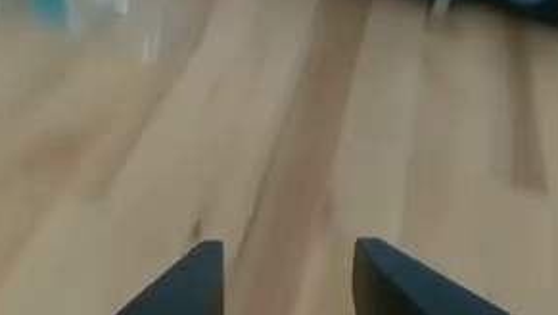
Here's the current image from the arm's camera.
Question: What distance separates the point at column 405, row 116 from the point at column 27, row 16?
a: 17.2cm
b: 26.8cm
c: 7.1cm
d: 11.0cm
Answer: b

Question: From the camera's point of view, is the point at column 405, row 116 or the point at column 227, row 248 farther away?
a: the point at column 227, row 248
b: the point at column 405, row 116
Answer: b

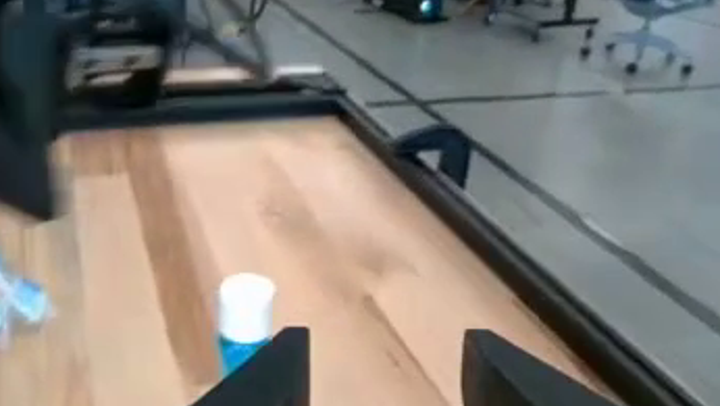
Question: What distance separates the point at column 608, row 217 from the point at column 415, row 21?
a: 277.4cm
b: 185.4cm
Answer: a

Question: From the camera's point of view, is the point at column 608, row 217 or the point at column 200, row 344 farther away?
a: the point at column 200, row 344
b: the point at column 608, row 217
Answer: b

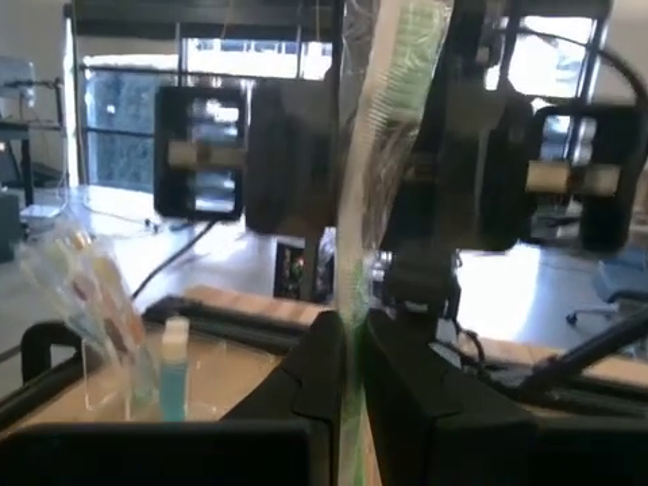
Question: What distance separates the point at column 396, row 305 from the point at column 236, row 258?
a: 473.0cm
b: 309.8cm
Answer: b

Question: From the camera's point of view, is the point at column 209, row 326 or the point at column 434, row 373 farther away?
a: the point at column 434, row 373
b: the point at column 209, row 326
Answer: b

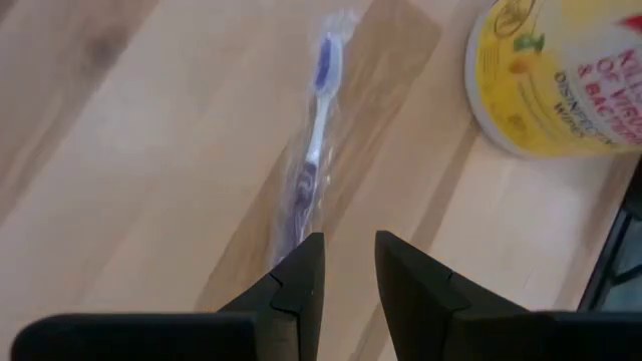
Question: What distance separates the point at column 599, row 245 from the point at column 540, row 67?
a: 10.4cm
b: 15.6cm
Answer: b

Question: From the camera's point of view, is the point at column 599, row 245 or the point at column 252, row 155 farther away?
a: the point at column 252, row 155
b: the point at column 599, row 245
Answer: b

